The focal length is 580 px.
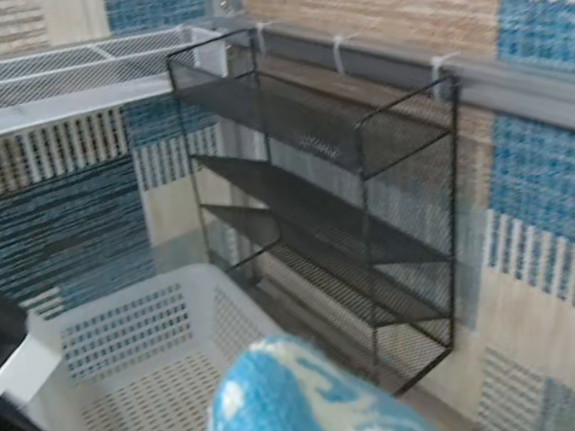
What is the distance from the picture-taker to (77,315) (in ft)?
2.376

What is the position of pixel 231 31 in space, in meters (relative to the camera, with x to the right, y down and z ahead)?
(-0.071, -0.221, 0.738)

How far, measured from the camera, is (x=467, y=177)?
0.580 meters

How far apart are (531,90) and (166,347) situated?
55.5cm

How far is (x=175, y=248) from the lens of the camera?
35.25 inches

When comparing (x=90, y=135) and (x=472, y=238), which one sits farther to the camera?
(x=90, y=135)

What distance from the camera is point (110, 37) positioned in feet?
2.415

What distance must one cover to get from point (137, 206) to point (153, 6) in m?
0.260

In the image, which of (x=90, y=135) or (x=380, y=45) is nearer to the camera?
(x=380, y=45)

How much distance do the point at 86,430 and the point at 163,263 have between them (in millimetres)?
270

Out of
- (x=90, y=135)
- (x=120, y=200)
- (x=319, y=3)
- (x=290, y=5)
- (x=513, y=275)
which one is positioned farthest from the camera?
(x=120, y=200)

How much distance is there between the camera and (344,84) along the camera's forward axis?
0.619m

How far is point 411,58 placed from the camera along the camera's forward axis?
534 mm

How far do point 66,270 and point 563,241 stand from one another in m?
0.621

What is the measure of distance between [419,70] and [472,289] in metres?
0.234

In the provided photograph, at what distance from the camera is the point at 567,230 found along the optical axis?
1.675 ft

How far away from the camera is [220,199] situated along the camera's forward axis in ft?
3.019

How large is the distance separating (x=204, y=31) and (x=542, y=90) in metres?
0.473

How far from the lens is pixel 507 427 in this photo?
63.8cm

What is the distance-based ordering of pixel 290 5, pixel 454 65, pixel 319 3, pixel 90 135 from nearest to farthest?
pixel 454 65
pixel 319 3
pixel 290 5
pixel 90 135

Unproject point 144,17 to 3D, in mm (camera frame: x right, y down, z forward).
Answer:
(-186, -243, 755)

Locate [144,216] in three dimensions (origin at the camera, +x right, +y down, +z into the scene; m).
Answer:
(-0.208, 0.001, 0.846)

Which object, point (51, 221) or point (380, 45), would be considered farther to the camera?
point (51, 221)
